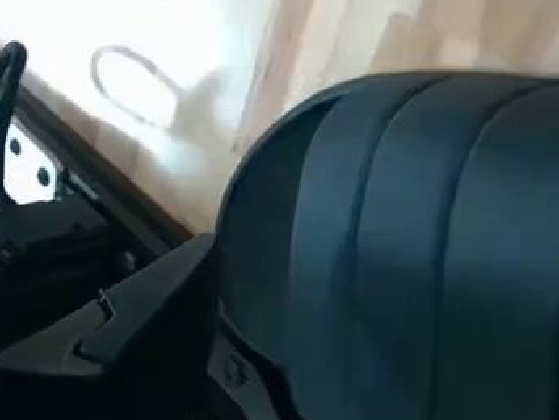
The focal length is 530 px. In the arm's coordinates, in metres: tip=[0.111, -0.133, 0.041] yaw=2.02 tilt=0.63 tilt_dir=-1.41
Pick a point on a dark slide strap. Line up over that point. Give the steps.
Dark slide strap: pixel (454, 241)
Where the gripper would land: (340, 255)
Offset right in the image ≈ 0.024 m
Offset up in the image ≈ 0.009 m
Image right, in the arm's axes = (cos(yaw), sin(yaw)) = (cos(2.02), sin(2.02)) = (-0.434, 0.901)
Image up, in the arm's axes = (-sin(yaw), cos(yaw)) = (-0.901, -0.434)
Move = offset right × image right + offset up × image up = 0.024 × (-0.434, 0.901) + 0.009 × (-0.901, -0.434) = (-0.019, 0.018) m
Target = tip + move = (0.111, -0.133) + (-0.019, 0.018) = (0.092, -0.115) m
Length of the move = √((-0.019)² + 0.018²) = 0.026 m
Lined up to begin with (within 0.02 m)? 0.026 ≥ 0.02, so no
